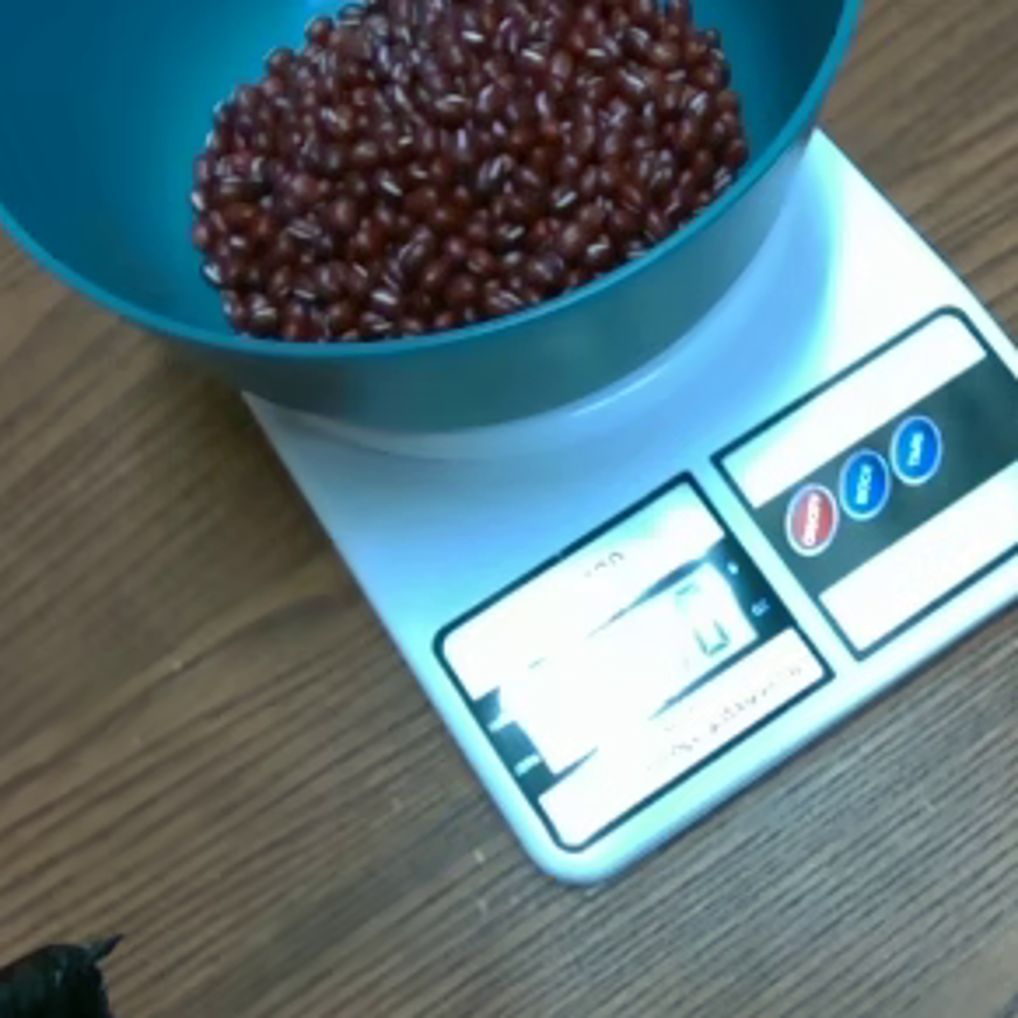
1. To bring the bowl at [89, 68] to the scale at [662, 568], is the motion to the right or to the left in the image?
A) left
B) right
B
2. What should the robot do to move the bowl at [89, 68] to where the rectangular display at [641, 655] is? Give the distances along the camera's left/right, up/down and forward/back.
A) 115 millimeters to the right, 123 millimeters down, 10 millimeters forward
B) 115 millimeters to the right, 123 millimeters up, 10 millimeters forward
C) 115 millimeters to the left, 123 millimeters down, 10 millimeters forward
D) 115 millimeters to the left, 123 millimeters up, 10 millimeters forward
A
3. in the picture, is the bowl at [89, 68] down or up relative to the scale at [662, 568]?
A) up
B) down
A
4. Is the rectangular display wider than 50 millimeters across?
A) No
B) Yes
B
